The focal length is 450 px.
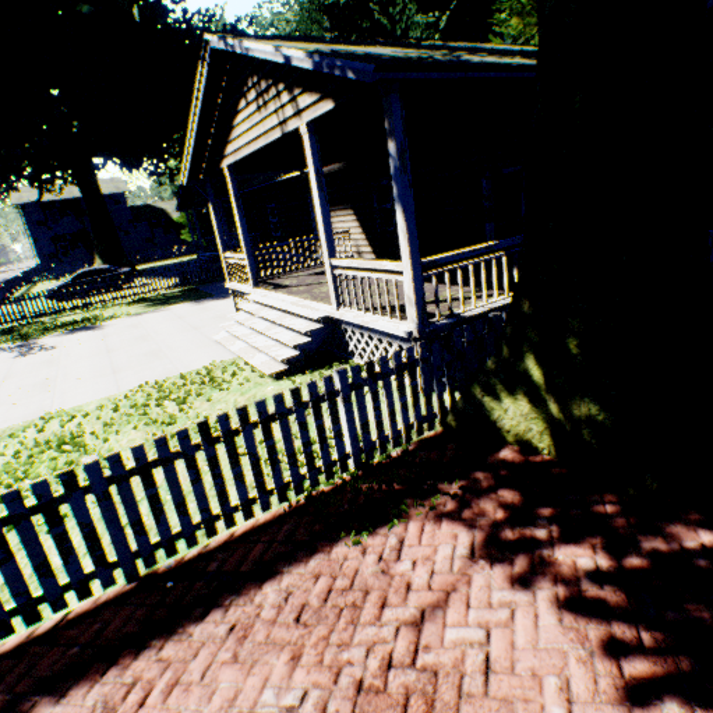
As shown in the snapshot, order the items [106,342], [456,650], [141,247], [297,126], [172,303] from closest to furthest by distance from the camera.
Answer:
[456,650] → [297,126] → [106,342] → [172,303] → [141,247]

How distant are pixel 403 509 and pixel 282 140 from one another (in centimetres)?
777

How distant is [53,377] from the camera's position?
1124cm

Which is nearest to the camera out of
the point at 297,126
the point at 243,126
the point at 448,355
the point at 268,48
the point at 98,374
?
the point at 448,355

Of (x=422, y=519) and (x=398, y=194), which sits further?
(x=398, y=194)

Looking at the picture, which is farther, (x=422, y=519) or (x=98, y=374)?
(x=98, y=374)

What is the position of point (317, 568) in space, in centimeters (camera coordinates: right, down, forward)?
(-35, 189, 408)

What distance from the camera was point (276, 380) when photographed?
28.5 ft

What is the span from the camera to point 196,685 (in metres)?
3.25

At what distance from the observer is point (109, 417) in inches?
321

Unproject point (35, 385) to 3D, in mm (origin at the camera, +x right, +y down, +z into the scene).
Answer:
(-7744, 685, 10782)

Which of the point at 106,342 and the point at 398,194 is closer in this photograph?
the point at 398,194

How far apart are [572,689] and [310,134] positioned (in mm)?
8029

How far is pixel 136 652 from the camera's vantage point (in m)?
3.57

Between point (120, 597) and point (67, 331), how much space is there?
1598 centimetres

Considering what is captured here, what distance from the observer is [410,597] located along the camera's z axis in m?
3.65

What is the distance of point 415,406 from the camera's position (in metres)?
5.65

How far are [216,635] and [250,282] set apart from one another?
10561 millimetres

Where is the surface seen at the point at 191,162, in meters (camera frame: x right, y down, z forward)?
(-4.86, -5.75, 12.90)

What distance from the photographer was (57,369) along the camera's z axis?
1194cm

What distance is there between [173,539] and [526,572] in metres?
3.20

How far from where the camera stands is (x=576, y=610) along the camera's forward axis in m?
3.34

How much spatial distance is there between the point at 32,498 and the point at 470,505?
558 cm
